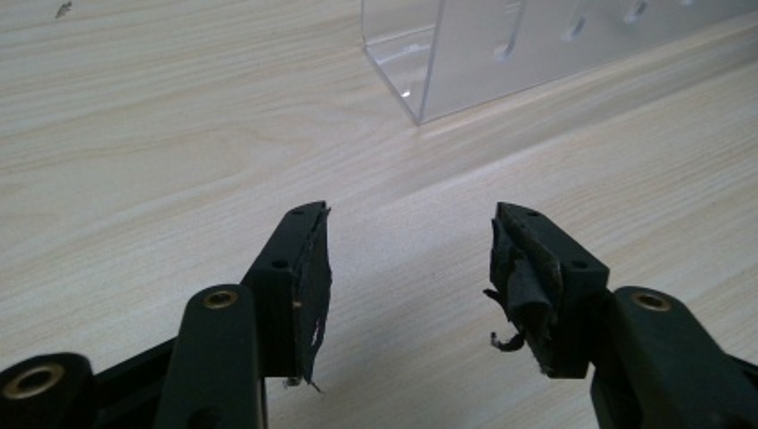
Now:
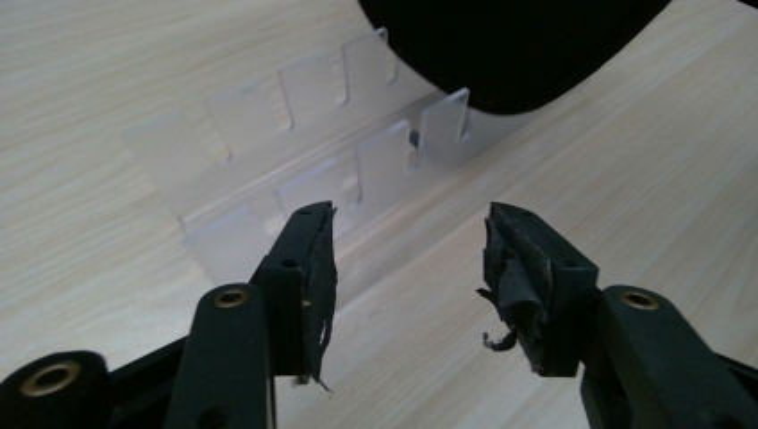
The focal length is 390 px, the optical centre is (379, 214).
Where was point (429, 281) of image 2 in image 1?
[626, 141]
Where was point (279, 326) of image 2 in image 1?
on the gripper
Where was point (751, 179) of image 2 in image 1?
out of view
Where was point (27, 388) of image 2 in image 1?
on the gripper
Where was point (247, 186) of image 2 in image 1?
[432, 25]
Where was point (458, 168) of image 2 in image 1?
[655, 49]
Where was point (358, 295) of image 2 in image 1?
[548, 138]
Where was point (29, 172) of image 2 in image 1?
out of view
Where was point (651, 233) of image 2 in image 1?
out of view
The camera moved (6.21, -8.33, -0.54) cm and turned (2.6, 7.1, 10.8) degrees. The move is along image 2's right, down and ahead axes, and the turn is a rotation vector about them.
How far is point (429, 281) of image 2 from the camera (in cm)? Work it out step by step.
Match in image 1: (626, 141)
Lens distortion: small
With the camera's turn undone = (626, 141) rotated by (-2.6, -7.1, -10.8) degrees = (547, 126)
Parallax in y = 126 − 281 = -155 px
Pixels from centre = 126 − 214 = -88 px
Depth = (focal length × move down − pixels from centre × move ahead) ÷ parallax = (390 × (-8.33) − (-88) × (-0.54)) ÷ (-155) = (-3248.7 − 47.52) ÷ (-155) = -3296.22 ÷ (-155) = 21.3 cm
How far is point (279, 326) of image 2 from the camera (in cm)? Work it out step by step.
Match in image 1: it moves with the camera, so can't triangulate
Estimated depth ≈ 7.6 cm
